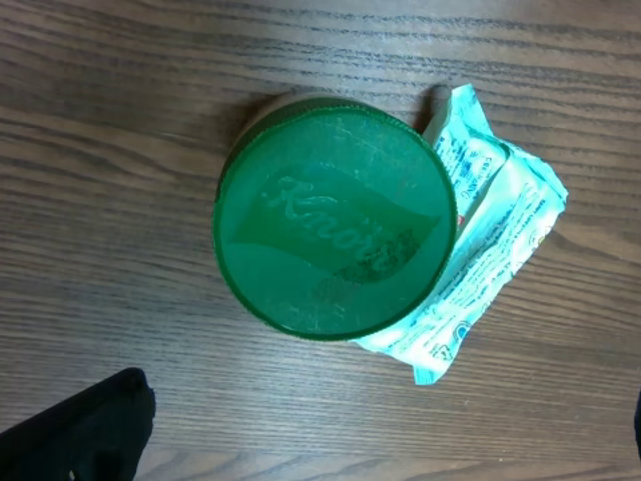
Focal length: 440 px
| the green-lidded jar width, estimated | 6.4 cm |
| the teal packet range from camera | 17.5 cm |
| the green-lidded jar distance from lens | 11.3 cm |
